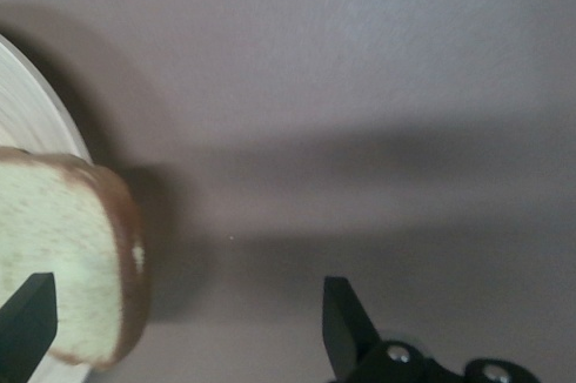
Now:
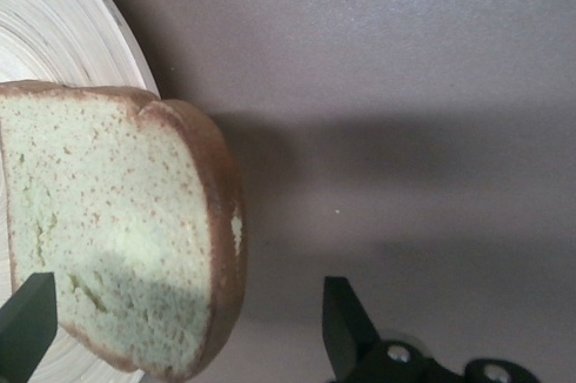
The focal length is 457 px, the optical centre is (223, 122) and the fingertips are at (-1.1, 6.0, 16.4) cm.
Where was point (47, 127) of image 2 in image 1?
[8, 185]
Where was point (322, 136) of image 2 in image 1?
[216, 180]
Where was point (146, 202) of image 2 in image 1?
[78, 239]
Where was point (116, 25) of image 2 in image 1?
[56, 110]
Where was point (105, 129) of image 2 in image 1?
[48, 188]
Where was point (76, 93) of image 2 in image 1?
[27, 161]
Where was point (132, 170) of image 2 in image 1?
[67, 217]
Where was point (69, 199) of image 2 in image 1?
[26, 238]
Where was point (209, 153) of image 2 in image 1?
[116, 204]
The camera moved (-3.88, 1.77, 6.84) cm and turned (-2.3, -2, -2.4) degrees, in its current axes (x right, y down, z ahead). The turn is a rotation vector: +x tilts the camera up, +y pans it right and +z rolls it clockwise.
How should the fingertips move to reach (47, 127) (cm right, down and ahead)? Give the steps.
Match in image 1: (8, 185)
Lens distortion: small
Corrected for the turn = (8, 185) rotated by (2.3, 2, 2.4) degrees = (26, 157)
Shift in y = 157 - 127 = 30 px
Pixels from centre = 157 - 122 = 35 px
Depth = (focal length * move down - pixels from centre * move ahead) / shift = (457 * 1.77 - 35 * 6.84) / 30 = (808.89 - 239.4) / 30 = 569.49 / 30 = 19.0 cm
Right of the camera = (x - centre x) * depth / focal length = (47 - 223) * 19.0 / 457 = -7.3 cm
Down from the camera = (y - centre y) * depth / focal length = (127 - 122) * 19.0 / 457 = 0.2 cm
Offset = (right, down, depth) - fingertips = (-7.3, 0.2, 19.0) - (-1.1, 6.0, 16.4) = (-6.2, -5.8, 2.6) cm
Between the fingers? no
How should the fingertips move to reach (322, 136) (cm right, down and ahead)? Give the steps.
Match in image 1: (216, 180)
Lens distortion: small
Corrected for the turn = (216, 180) rotated by (2.3, 2, 2.4) degrees = (230, 161)
Shift in x = 230 - 322 = -92 px
Pixels from centre = 230 - 223 = 7 px
Depth = (focal length * move right - pixels from centre * move ahead) / shift = (457 * (-3.88) - 7 * 6.84) / (-92) = (-1773.16 - 47.88) / (-92) = -1821.04 / (-92) = 19.8 cm
Right of the camera = (x - centre x) * depth / focal length = (322 - 223) * 19.8 / 457 = 4.3 cm
Down from the camera = (y - centre y) * depth / focal length = (136 - 122) * 19.8 / 457 = 0.6 cm
Offset = (right, down, depth) - fingertips = (4.3, 0.6, 19.8) - (-1.1, 6.0, 16.4) = (5.4, -5.4, 3.4) cm
Between the fingers? no
